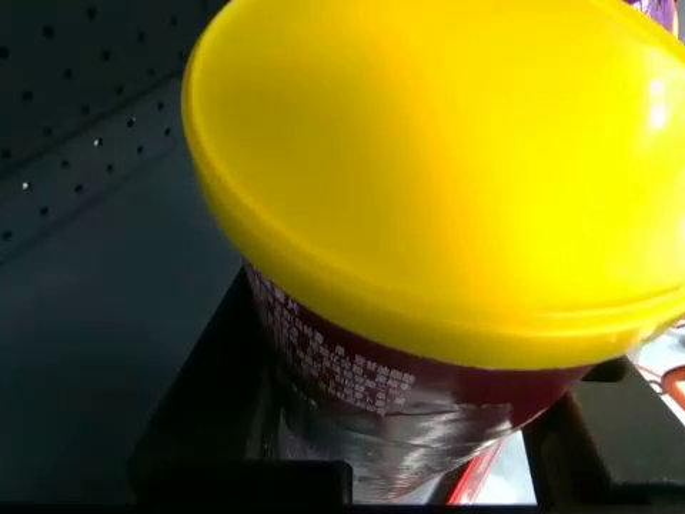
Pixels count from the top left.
<question>Can the camera see the yellow lid right now? True or false?</question>
<answer>true</answer>
<question>Camera-to-spot at pixel x=107, y=117 range?</question>
<answer>around 28.5 cm</answer>
